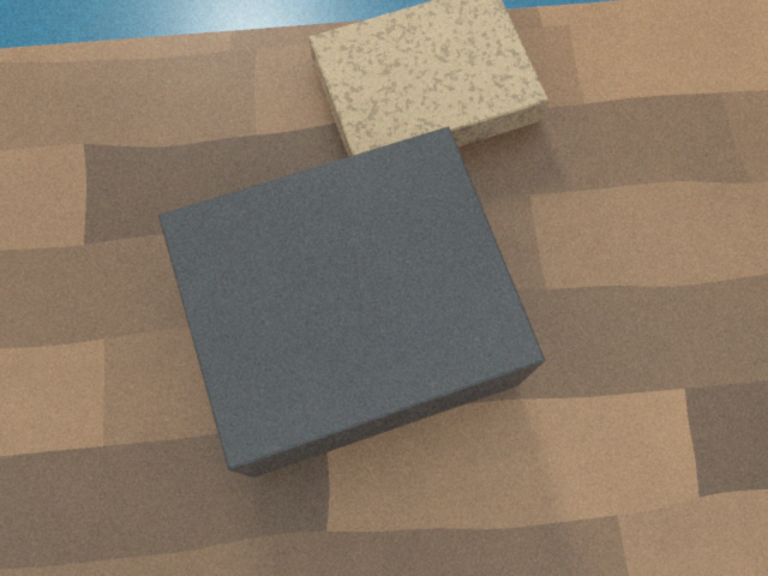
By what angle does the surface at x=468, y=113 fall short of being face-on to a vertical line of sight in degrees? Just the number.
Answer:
0
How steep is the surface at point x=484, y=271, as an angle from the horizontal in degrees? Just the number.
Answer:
0
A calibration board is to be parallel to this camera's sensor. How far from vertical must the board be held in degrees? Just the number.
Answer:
73
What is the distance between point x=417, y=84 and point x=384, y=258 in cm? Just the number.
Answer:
10.7
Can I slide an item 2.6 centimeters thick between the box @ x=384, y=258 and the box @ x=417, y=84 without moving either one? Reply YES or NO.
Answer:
NO
